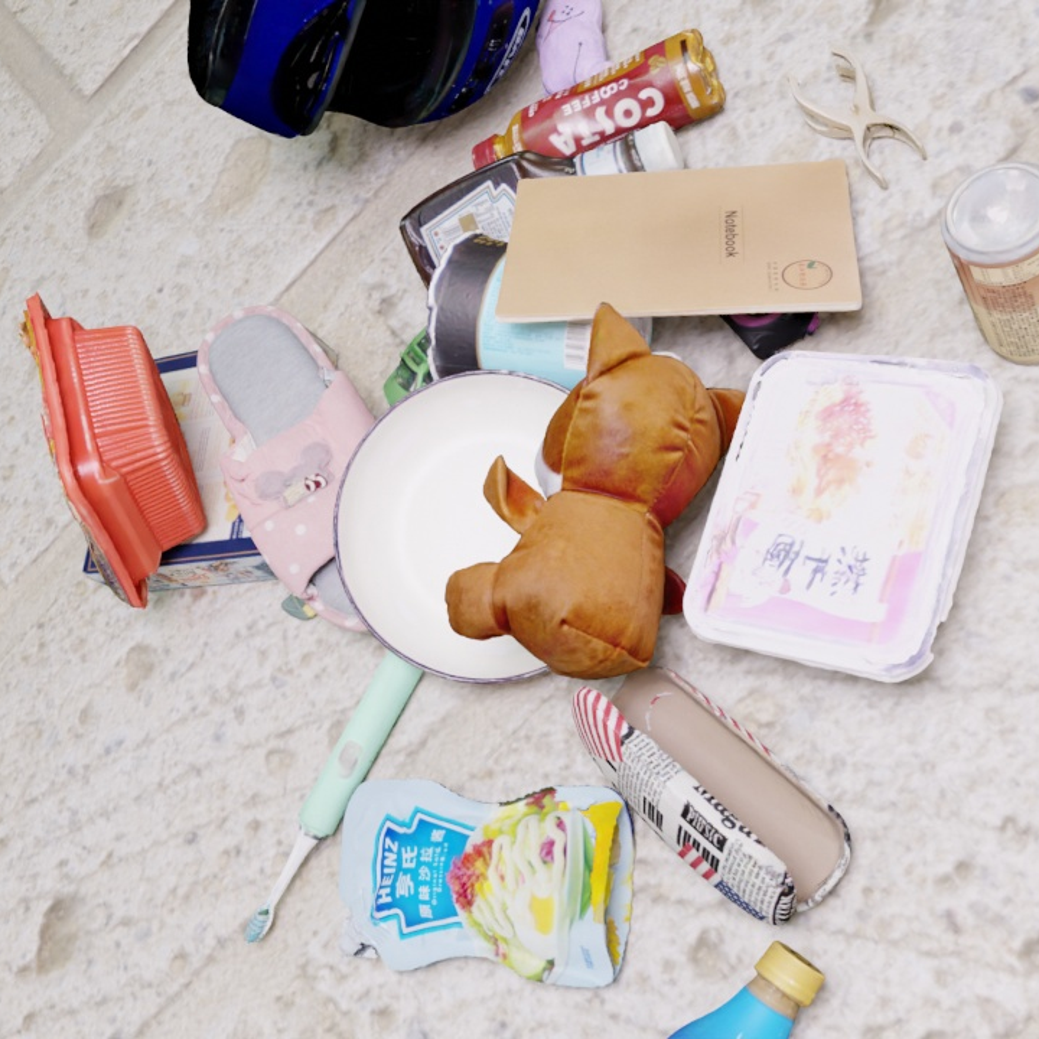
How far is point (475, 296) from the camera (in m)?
0.790
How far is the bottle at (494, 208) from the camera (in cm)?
90.0
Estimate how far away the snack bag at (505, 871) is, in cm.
76.2
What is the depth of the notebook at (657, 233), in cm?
80.0
